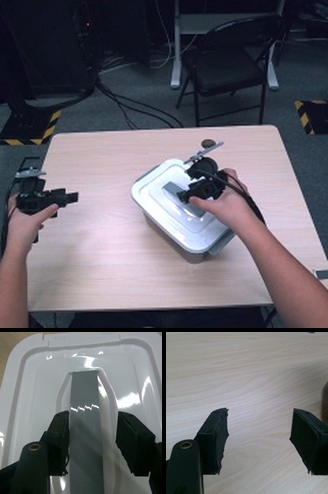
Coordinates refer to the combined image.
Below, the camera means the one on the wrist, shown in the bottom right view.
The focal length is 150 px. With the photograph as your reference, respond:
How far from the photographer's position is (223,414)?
99 millimetres

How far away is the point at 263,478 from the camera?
19.7cm

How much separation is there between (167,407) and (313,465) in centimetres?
20.5

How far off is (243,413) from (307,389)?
0.525 feet

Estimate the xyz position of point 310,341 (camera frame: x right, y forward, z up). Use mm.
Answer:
(185, 421, 208)

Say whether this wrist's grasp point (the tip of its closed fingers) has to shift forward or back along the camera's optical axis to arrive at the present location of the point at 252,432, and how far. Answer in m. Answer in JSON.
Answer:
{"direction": "forward", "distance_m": 0.113}

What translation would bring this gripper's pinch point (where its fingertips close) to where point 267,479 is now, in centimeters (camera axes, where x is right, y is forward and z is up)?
(1.8, 8.4, -8.2)

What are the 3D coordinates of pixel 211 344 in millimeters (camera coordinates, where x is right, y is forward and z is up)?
(-74, 305, 143)

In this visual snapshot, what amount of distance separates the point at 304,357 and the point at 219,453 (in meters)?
0.37

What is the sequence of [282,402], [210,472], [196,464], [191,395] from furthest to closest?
[282,402] → [191,395] → [210,472] → [196,464]

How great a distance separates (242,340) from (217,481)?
0.30 metres

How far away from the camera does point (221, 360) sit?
0.29 metres

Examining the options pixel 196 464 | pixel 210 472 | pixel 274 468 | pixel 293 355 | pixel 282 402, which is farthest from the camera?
pixel 293 355

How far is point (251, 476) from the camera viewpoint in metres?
0.19

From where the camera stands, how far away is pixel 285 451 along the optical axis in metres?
0.22

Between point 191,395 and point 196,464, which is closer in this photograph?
point 196,464

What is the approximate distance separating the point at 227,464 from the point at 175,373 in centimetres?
17.2

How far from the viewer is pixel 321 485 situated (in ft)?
0.70

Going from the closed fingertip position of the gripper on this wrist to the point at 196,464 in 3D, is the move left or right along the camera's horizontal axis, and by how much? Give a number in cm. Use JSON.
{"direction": "left", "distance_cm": 3.0}

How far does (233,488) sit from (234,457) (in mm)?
37

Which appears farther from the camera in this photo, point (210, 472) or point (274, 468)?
point (274, 468)

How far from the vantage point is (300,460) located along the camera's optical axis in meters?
0.22

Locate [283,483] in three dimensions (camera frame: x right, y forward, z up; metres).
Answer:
(0.050, 0.200, -0.097)

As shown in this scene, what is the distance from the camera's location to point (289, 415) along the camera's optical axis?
0.861 feet

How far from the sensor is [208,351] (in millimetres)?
291

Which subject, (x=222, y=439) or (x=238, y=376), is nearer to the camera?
(x=222, y=439)

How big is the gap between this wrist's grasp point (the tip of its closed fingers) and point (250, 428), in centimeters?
11.7
